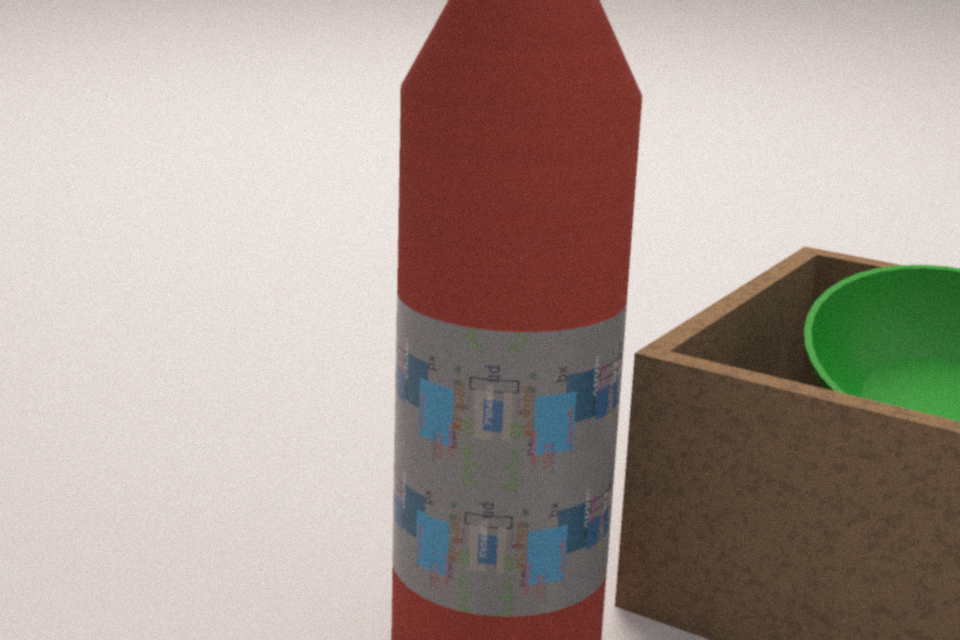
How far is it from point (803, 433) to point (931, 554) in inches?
2.56

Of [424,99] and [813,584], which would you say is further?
[813,584]

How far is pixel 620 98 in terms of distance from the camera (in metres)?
0.477

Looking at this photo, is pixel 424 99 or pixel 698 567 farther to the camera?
pixel 698 567

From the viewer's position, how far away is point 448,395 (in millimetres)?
501

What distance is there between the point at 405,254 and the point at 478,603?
0.445 feet

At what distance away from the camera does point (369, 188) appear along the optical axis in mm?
1299

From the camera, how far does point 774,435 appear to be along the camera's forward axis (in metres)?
0.546

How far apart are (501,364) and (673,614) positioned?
170mm

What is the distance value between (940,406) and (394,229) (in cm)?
63.3

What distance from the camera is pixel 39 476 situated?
0.710 m

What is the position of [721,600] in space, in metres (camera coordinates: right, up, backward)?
(0.101, -0.118, -0.579)

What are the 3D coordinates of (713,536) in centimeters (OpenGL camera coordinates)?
(9.7, -9.0, -57.3)

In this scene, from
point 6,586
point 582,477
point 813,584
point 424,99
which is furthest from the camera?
point 6,586

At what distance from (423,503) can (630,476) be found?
4.22 inches

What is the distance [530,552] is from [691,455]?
0.091 meters

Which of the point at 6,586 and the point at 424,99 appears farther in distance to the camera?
the point at 6,586

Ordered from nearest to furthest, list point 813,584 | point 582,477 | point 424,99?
point 424,99
point 582,477
point 813,584

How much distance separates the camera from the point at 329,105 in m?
1.675

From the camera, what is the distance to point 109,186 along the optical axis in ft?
4.170

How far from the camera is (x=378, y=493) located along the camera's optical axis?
706 millimetres

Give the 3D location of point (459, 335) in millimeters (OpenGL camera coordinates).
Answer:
(-7, -6, -492)

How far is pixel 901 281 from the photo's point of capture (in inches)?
25.26
